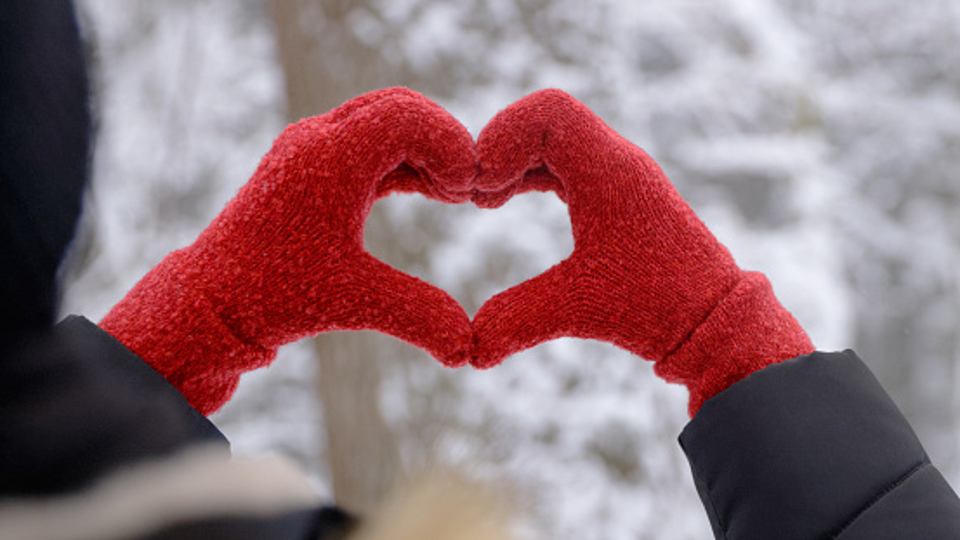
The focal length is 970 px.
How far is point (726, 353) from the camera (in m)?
0.511
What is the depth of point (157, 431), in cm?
42.7
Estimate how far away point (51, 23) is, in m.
0.379
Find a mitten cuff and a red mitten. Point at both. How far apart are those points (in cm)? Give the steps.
Mitten cuff: pixel (183, 334), depth ≈ 46.5 cm
Red mitten: pixel (306, 252), depth ≈ 48.5 cm
Offset in the image plane ≈ 6.8 cm
Depth offset = 48.5 − 46.5 = 2.0 cm
Total distance = √(offset in the image plane² + depth offset²) = √(6.8² + 2.0²) = 7.1 cm
